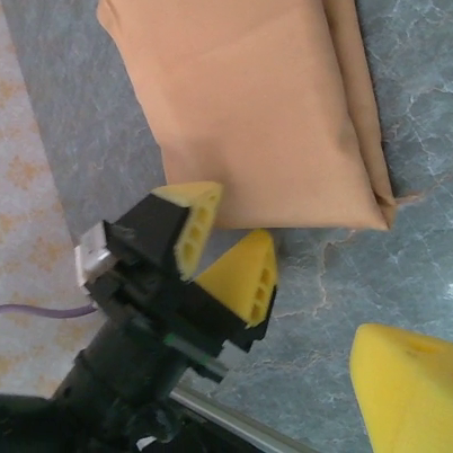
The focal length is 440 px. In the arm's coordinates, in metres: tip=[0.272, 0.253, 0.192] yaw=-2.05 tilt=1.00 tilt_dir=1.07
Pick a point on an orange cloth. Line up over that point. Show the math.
Orange cloth: pixel (227, 14)
Going straight down, the gripper lands: right of the image
Error right in the image ≈ -0.156 m
Error up in the image ≈ 0.051 m
Image right, in the arm's axes = (cos(yaw), sin(yaw)) = (cos(-2.05), sin(-2.05)) = (-0.461, -0.887)
Image up, in the arm's axes = (-sin(yaw), cos(yaw)) = (0.887, -0.461)
Move = error right * image right + error up * image up = -0.156 * (-0.461, -0.887) + 0.051 * (0.887, -0.461) = (0.117, 0.115) m
Target = tip + move = (0.272, 0.253) + (0.117, 0.115) = (0.389, 0.368) m
Length of the move = sqrt(0.117^2 + 0.115^2) = 0.164 m
Lined up before moving (within 0.02 m)? 0.164 >= 0.02, so no
